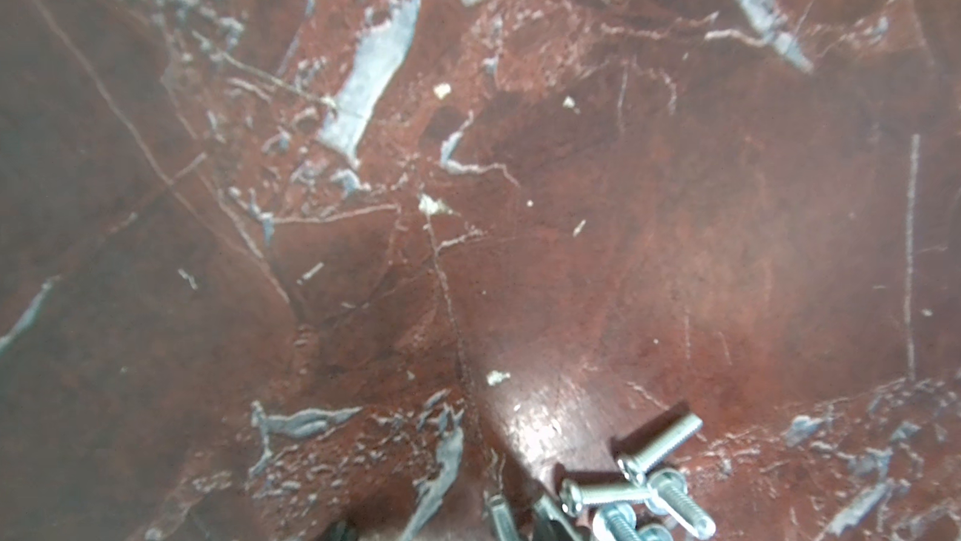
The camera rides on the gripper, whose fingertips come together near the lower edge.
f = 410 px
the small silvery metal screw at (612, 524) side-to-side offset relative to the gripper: 0.043 m right
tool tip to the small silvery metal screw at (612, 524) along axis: 0.006 m
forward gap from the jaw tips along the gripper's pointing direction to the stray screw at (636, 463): 0.010 m
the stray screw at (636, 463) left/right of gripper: right
